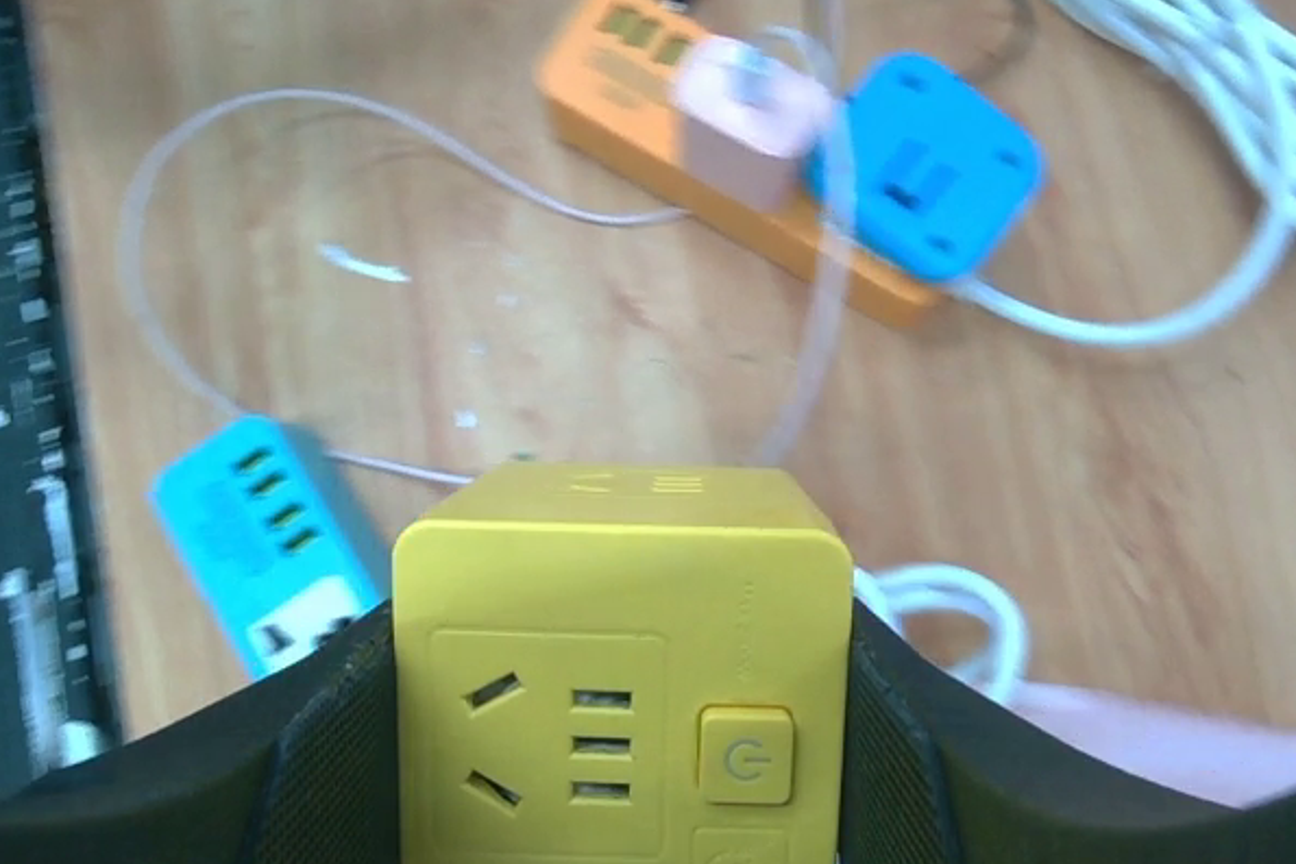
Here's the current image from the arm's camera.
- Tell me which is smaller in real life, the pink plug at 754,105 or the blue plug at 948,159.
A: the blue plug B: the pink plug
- B
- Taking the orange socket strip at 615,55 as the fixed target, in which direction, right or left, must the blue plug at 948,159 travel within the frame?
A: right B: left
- B
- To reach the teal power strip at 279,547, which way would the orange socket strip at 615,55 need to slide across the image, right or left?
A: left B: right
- A
